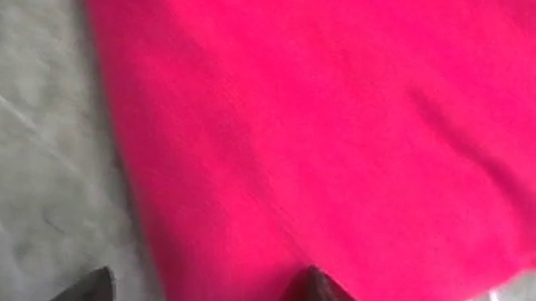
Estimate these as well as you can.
the cloth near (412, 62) separation from fingertips (cm) = 7
